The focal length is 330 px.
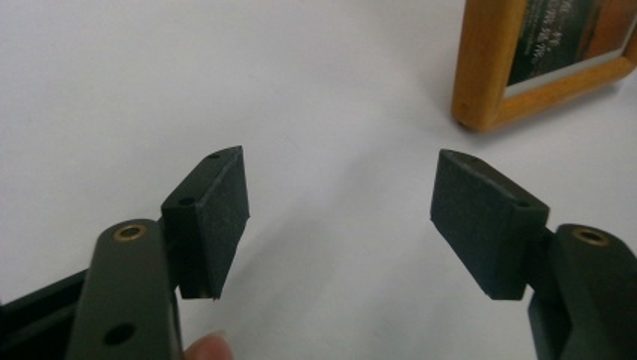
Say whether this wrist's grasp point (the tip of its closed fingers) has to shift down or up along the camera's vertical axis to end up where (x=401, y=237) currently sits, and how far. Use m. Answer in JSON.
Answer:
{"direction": "down", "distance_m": 0.029}

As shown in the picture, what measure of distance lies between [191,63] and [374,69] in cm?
10.2

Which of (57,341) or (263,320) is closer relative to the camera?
(57,341)

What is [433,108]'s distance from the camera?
17.7 cm

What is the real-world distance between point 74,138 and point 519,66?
0.665 ft

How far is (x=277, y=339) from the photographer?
11.2cm

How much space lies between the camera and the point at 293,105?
16.8 cm

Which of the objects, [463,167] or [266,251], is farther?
[266,251]

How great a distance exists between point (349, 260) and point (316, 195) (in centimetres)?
3.1

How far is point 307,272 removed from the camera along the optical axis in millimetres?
125

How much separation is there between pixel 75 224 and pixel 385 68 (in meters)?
0.169

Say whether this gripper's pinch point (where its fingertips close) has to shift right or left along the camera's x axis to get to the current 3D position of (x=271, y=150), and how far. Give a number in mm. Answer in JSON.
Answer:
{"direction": "left", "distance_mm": 27}

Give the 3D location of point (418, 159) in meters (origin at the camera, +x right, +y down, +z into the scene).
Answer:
(0.048, -0.010, 0.158)

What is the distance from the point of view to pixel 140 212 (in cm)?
13.0

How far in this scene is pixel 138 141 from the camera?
147 mm

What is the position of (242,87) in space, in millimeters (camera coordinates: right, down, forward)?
(-40, -48, 170)

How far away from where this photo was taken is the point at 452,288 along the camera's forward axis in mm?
127

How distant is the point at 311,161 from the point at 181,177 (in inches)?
2.27

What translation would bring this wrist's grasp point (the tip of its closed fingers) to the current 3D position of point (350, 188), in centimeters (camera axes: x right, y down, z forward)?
(1.0, 0.8, 3.9)

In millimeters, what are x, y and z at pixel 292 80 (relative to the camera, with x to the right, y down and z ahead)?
(-14, -54, 177)

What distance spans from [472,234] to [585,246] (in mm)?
22

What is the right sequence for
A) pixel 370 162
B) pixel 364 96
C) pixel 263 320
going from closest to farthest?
1. pixel 263 320
2. pixel 370 162
3. pixel 364 96

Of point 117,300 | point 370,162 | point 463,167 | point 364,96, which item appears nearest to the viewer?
point 117,300

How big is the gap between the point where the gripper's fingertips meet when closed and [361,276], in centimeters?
4.8

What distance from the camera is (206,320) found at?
4.45 inches

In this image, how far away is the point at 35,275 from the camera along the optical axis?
0.115 metres

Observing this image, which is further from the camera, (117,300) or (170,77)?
(170,77)
